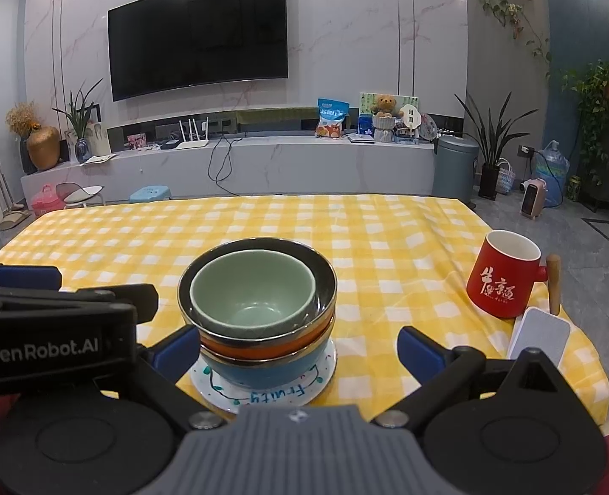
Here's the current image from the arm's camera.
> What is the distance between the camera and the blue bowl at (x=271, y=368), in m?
0.219 m
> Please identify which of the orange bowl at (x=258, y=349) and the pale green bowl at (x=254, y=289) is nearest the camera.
The orange bowl
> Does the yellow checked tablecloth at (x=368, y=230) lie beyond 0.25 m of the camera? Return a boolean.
True
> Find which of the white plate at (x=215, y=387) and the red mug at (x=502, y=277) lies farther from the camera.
The red mug
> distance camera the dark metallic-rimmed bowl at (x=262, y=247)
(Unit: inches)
11.4 in
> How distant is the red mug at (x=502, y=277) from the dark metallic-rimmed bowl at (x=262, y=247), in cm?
27.8 cm
